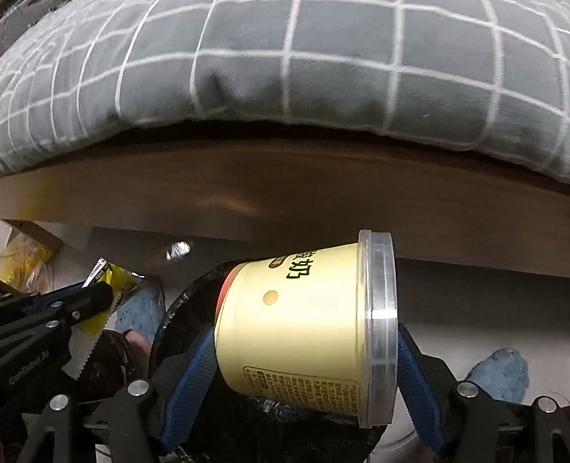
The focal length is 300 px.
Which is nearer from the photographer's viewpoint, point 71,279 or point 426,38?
point 426,38

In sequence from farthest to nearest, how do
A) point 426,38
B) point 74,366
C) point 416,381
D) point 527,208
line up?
1. point 527,208
2. point 74,366
3. point 426,38
4. point 416,381

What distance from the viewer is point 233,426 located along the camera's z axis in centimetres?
35.6

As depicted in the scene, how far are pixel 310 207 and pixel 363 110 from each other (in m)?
0.130

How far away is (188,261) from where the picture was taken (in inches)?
24.98

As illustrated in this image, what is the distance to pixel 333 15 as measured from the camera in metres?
0.110

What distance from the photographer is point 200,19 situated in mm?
125

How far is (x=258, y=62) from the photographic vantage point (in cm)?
12.2

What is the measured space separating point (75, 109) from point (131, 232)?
614 mm

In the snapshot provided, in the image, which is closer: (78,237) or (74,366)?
(74,366)

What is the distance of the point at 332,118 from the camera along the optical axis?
136mm

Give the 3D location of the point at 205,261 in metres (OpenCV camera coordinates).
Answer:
(-0.174, 0.062, 0.628)

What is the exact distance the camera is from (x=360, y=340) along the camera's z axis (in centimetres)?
8.4

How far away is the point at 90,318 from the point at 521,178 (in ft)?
0.959

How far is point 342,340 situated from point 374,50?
12.0cm

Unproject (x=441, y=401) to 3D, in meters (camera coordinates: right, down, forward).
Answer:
(0.041, 0.045, 0.061)

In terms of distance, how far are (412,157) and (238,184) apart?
0.137 m

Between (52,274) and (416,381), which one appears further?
(52,274)

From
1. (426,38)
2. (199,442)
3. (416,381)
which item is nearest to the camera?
(416,381)

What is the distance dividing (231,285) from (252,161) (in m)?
0.114

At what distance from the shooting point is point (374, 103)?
0.122 meters

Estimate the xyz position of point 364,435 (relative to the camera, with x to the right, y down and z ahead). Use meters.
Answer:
(0.080, 0.211, 0.247)

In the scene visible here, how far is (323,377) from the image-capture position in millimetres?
89
